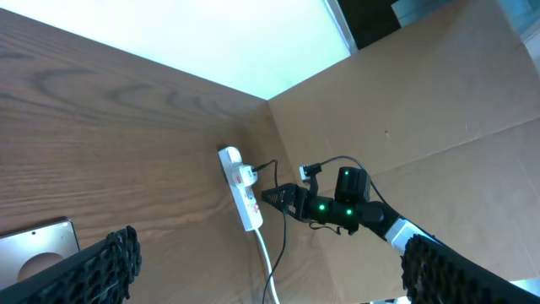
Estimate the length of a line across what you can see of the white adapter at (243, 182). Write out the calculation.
Physical size ~ 20.4 cm
Opposite edges: (231, 147), (259, 226)
Size in pixels = sqrt((259 - 231)**2 + (226 - 147)**2) = 84 px
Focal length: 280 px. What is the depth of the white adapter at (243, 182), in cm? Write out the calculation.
Distance from the camera = focal length * physical size / size in pixels = 280 * 20.4 / 84 = 68.0 cm
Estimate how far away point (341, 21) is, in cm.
72.2
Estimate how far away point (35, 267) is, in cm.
28.4
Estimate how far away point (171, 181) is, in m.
0.504
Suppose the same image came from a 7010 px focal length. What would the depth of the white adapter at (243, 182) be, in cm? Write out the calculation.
Distance from the camera = focal length * physical size / size in pixels = 7010 * 20.4 / 84 = 1702.4 cm
